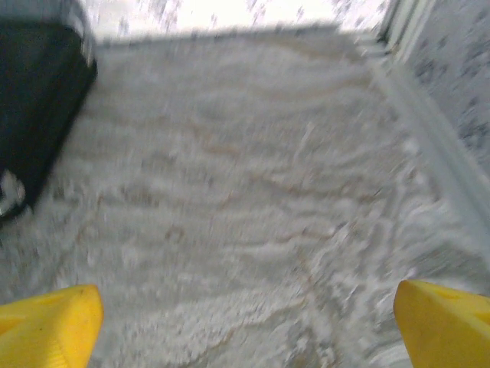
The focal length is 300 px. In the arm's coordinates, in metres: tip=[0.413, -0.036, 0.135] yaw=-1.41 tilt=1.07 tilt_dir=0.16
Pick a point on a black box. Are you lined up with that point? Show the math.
Black box: pixel (38, 100)
Spot straight below the gripper: (249, 350)
Gap right in the picture ~ -0.168 m
Gap up in the picture ~ 0.173 m
Picture right, in the arm's axes = (cos(yaw), sin(yaw)) = (cos(-1.41), sin(-1.41)) = (0.160, -0.987)
Picture up, in the arm's axes = (-sin(yaw), cos(yaw)) = (0.987, 0.160)
Move = gap right * picture right + gap up * picture up = -0.168 * (0.160, -0.987) + 0.173 * (0.987, 0.160) = (0.144, 0.193) m
Target = tip + move = (0.413, -0.036) + (0.144, 0.193) = (0.557, 0.157) m
Length of the move = sqrt(0.144**2 + 0.193**2) = 0.241 m
Lined up (within 0.02 m)? 0.241 >= 0.02, so no
